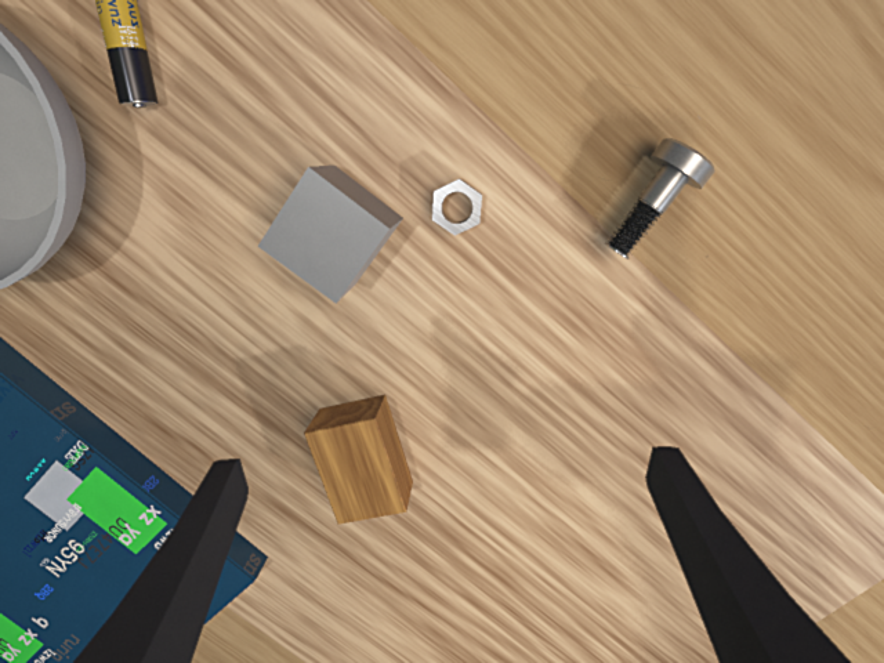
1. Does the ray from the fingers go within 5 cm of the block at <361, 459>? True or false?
false
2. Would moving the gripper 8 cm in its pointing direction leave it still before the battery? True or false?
true
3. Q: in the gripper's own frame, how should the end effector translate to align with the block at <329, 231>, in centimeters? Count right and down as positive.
-4.1, -0.6
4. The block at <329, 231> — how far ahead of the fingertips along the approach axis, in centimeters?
11.4
